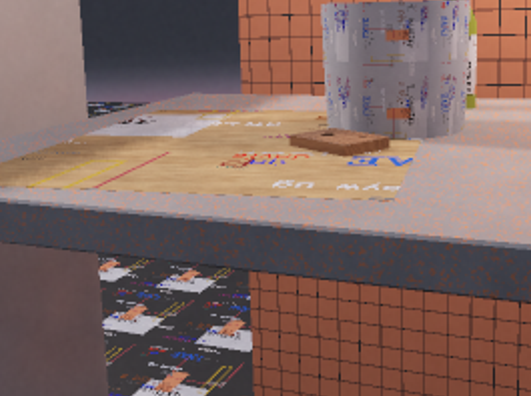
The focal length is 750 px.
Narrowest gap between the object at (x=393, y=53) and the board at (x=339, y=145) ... 13 millimeters
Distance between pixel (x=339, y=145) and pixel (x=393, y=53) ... 101 millimeters
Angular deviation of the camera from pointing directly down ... 76°
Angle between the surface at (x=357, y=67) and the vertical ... 2°
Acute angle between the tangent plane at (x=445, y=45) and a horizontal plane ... 89°
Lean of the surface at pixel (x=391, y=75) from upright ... 2°
